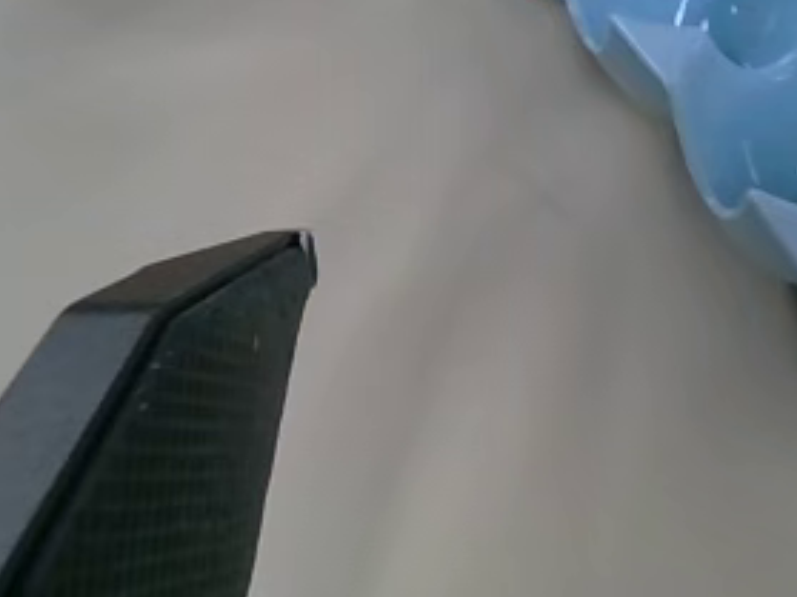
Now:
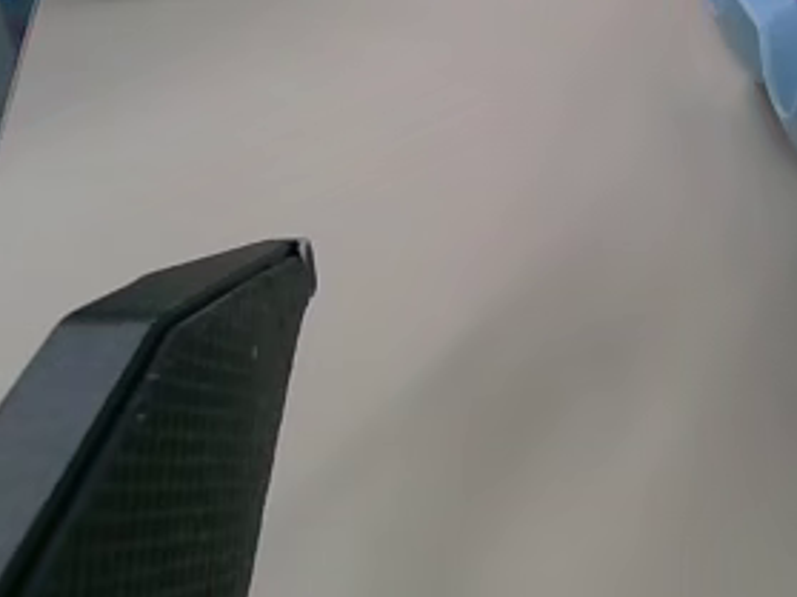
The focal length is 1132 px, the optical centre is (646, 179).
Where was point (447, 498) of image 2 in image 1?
hidden
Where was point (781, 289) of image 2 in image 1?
[529, 107]
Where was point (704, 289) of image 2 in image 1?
[452, 117]
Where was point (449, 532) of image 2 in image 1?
hidden
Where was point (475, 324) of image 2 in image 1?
[219, 178]
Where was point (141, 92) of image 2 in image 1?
out of view
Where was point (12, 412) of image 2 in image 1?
on the gripper
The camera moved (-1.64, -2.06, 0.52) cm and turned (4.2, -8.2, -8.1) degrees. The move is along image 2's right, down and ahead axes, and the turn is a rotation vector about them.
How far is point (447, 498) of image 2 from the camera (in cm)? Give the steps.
Match in image 1: hidden, so can't triangulate
Depth by eye ≈ 17.7 cm
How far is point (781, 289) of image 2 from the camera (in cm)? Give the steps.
Match in image 1: (529, 107)
Lens distortion: small
With the camera's turn undone = (529, 107) rotated by (-4.2, 8.2, 8.1) degrees = (696, 186)
Shift in y = 186 − 289 = -103 px
Pixels from centre = 186 − 179 = 7 px
Depth = (focal length × move down − pixels from centre × move ahead) ÷ shift = (1132 × (-2.06) − 7 × 0.52) ÷ (-103) = (-2331.92 − 3.64) ÷ (-103) = -2335.56 ÷ (-103) = 22.7 cm
